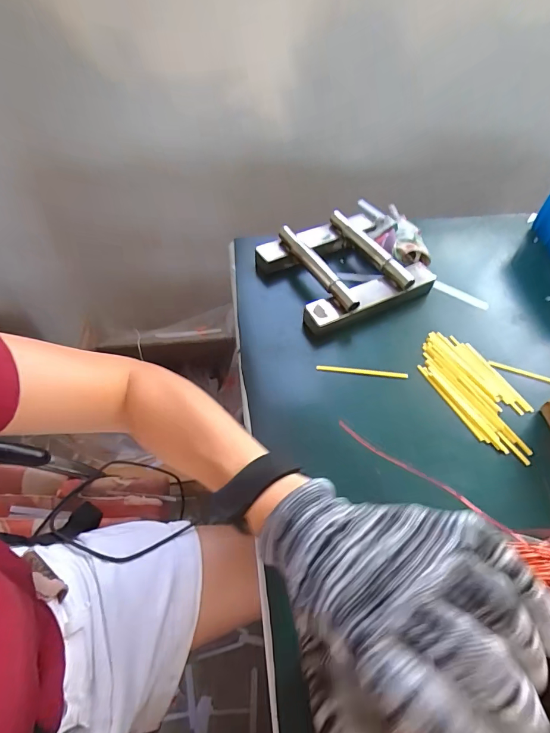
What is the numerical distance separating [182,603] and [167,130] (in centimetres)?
97.7

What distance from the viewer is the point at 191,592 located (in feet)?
1.591

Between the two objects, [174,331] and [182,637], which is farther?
[174,331]

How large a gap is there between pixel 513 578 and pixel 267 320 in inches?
16.61

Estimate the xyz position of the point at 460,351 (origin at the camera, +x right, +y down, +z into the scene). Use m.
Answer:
(0.233, -0.018, 0.480)

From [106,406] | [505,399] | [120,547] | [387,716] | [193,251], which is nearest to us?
[387,716]

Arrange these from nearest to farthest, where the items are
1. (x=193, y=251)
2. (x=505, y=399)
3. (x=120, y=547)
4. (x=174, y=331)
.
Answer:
(x=505, y=399), (x=120, y=547), (x=174, y=331), (x=193, y=251)

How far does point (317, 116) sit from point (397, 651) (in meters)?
1.201

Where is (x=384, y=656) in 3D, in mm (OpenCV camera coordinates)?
(39, 104, 137)

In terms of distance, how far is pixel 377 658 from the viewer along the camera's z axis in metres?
0.137

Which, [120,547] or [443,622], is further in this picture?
[120,547]

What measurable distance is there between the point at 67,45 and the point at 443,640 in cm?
100.8

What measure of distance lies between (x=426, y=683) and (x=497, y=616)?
3.6 cm

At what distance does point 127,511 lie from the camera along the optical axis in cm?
57.9

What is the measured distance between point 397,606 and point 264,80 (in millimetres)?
972

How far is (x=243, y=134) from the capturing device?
3.033 ft

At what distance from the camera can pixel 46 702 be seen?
0.995 ft

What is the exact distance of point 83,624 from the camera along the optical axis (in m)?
0.383

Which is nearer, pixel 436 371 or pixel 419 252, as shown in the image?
pixel 436 371

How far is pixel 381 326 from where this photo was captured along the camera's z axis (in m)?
0.520

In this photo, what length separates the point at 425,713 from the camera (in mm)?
122

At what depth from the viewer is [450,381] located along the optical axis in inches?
17.83

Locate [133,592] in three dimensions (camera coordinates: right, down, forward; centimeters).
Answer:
(-17.2, 27.4, 46.2)
